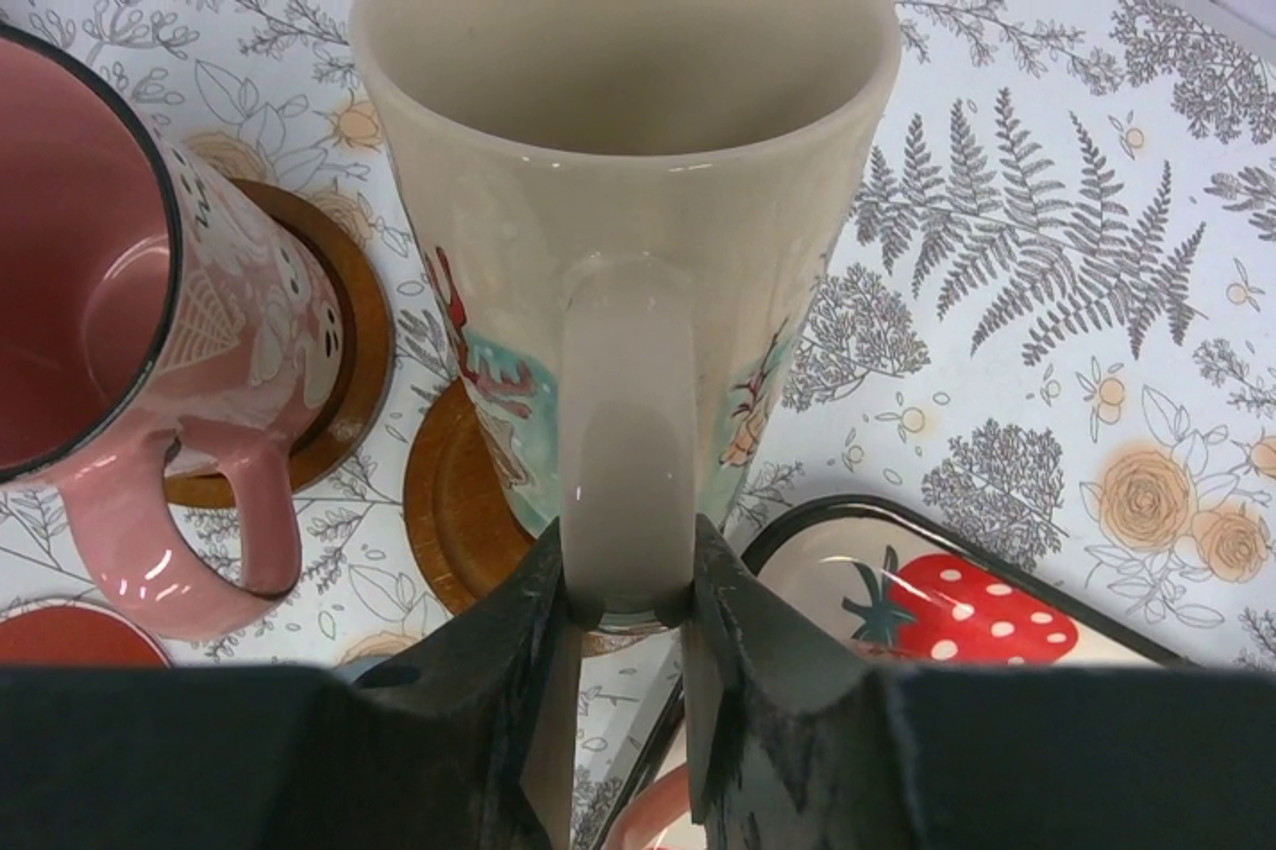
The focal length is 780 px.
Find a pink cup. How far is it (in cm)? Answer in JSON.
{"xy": [106, 320], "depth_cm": 24.2}
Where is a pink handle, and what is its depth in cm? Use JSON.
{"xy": [174, 597], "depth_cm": 15.0}
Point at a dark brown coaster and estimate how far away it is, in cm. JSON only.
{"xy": [331, 438], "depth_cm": 25.7}
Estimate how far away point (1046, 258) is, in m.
0.293
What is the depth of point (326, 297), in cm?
23.9
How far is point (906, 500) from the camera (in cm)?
28.5
